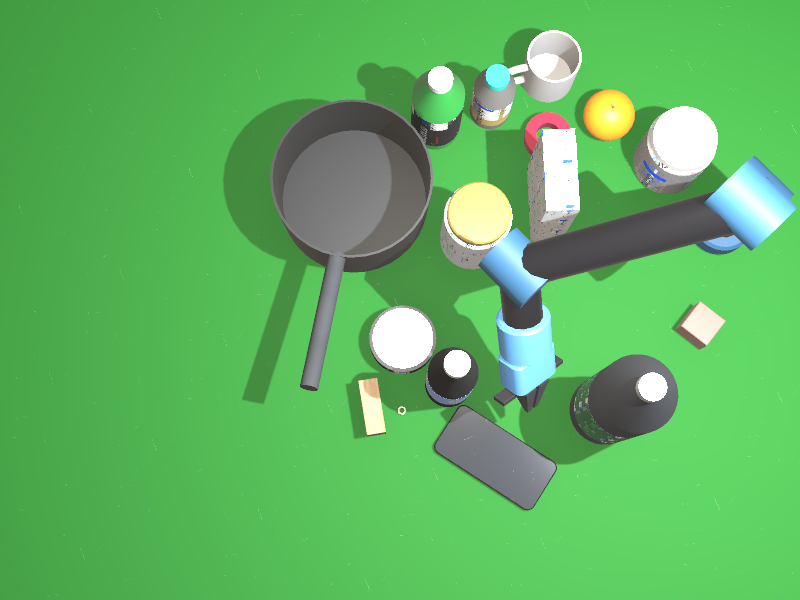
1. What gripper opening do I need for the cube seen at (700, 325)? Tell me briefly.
I'd estimate 0.04 meters.
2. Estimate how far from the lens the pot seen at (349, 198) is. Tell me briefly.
About 1.67 meters from the camera.
